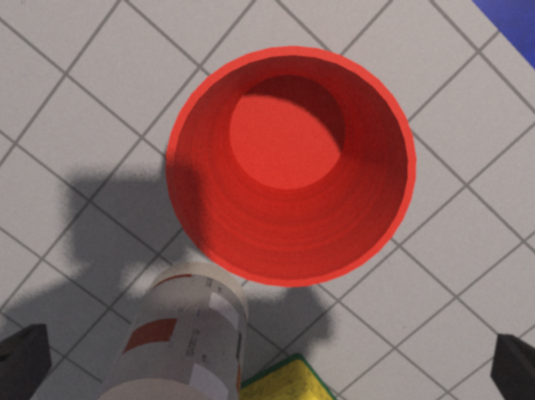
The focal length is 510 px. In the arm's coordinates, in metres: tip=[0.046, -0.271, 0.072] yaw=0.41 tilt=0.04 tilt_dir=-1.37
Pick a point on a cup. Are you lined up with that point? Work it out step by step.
Cup: pixel (290, 166)
Going straight down, the gripper lands at: (276, 149)
Error right in the image ≈ 0.007 m
Error up in the image ≈ -0.009 m
Image right, in the arm's axes = (cos(yaw), sin(yaw)) = (cos(0.41), sin(0.41)) = (0.917, 0.399)
Image up, in the arm's axes = (-sin(yaw), cos(yaw)) = (-0.399, 0.917)
Move = error right · image right + error up · image up = 0.007 · (0.917, 0.399) + (-0.009) · (-0.399, 0.917) = (0.010, -0.005) m
Goal = tip + move = (0.046, -0.271) + (0.010, -0.005) = (0.056, -0.276) m
Length of the move = √(0.010² + (-0.005)²) = 0.011 m
Lined up (within 0.02 m)? 0.011 < 0.02, so yes
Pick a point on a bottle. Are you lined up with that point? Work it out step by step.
Bottle: pixel (179, 354)
Going straight down, the gripper lands at: (276, 149)
Error right in the image ≈ -0.038 m
Error up in the image ≈ -0.067 m
Image right, in the arm's axes = (cos(yaw), sin(yaw)) = (cos(0.41), sin(0.41)) = (0.917, 0.399)
Image up, in the arm's axes = (-sin(yaw), cos(yaw)) = (-0.399, 0.917)
Move = error right · image right + error up · image up = -0.038 · (0.917, 0.399) + (-0.067) · (-0.399, 0.917) = (-0.008, -0.077) m
Goal = tip + move = (0.046, -0.271) + (-0.008, -0.077) = (0.038, -0.348) m
Length of the move = √((-0.008)² + (-0.077)²) = 0.077 m
Lined up (within 0.02 m)? 0.077 ≥ 0.02, so no
